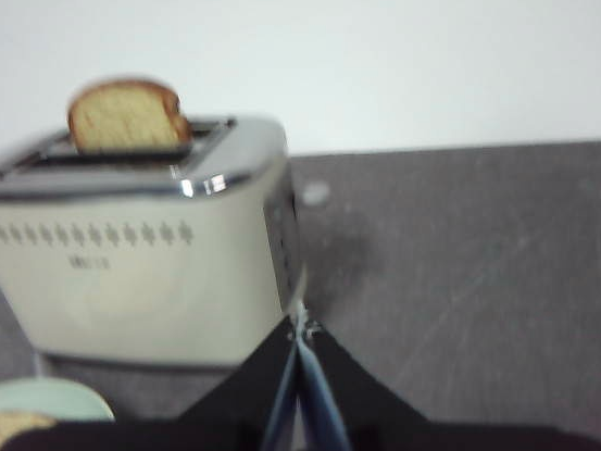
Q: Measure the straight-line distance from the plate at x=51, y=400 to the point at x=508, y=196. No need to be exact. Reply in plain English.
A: 54 cm or so.
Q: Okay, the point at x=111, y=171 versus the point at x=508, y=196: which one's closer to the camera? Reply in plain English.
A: The point at x=111, y=171, I think.
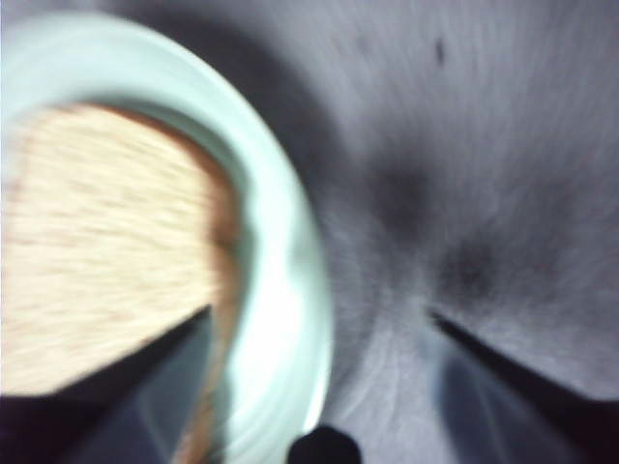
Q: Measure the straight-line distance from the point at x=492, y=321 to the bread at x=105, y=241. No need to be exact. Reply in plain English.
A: 14 cm or so.
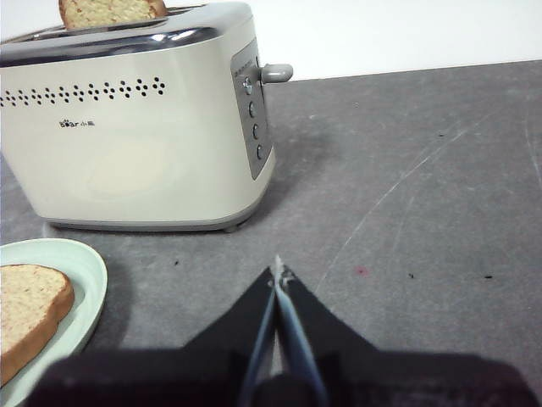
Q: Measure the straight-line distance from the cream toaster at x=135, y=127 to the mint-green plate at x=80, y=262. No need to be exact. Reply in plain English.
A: 13 cm or so.
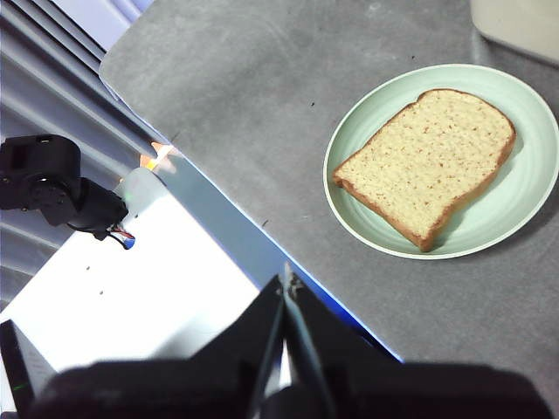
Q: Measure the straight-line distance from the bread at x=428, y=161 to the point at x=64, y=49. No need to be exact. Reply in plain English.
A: 130 cm or so.
